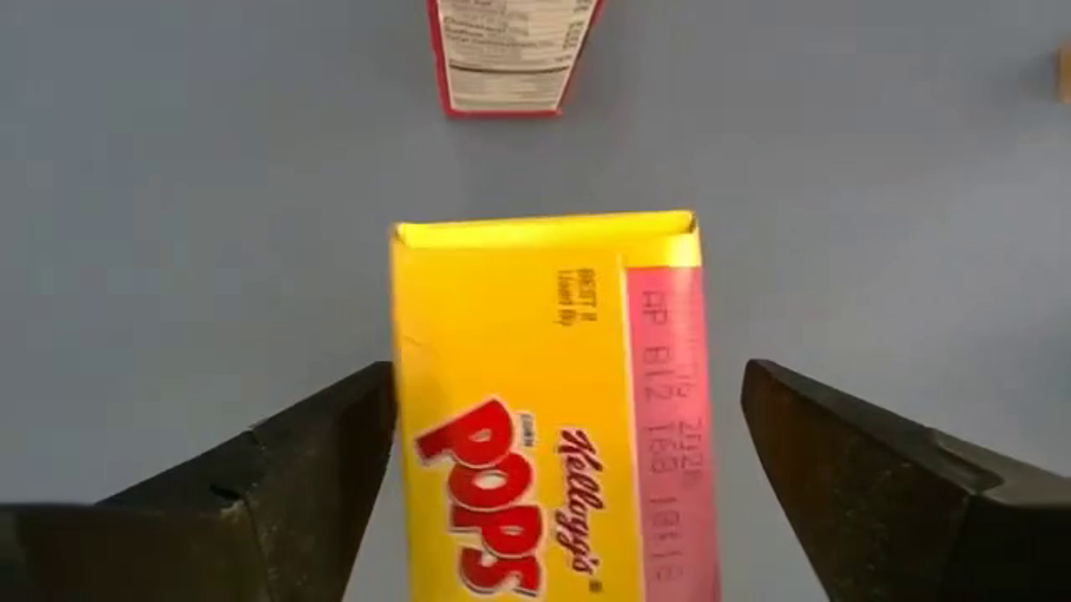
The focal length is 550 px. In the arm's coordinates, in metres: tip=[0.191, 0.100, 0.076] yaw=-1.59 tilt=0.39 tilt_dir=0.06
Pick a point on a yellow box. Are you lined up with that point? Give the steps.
Yellow box: pixel (544, 417)
Going straight down, the gripper lands at: (581, 394)
Offset right in the image ≈ -0.007 m
Offset up in the image ≈ 0.002 m
Image right, in the arm's axes = (cos(yaw), sin(yaw)) = (cos(-1.59), sin(-1.59)) = (-0.019, -1.000)
Image up, in the arm's axes = (-sin(yaw), cos(yaw)) = (1.000, -0.019)
Move = offset right × image right + offset up × image up = -0.007 × (-0.019, -1.000) + 0.002 × (1.000, -0.019) = (0.002, 0.007) m
Goal = tip + move = (0.191, 0.100) + (0.002, 0.007) = (0.193, 0.107) m
Length of the move = √(0.002² + 0.007²) = 0.007 m
Lined up (within 0.02 m)? 0.007 < 0.02, so yes
